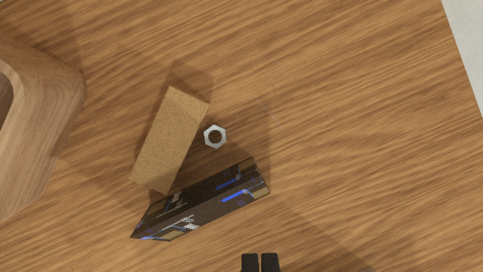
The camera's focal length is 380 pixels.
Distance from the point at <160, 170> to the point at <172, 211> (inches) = 1.7
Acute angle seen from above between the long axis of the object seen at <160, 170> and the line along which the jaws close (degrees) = 63
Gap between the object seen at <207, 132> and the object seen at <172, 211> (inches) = 0.9
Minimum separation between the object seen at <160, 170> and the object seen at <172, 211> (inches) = 0.3
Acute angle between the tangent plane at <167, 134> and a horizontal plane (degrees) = 0
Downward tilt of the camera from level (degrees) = 82
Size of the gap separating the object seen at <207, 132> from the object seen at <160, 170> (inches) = 0.2
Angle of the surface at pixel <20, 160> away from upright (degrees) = 0
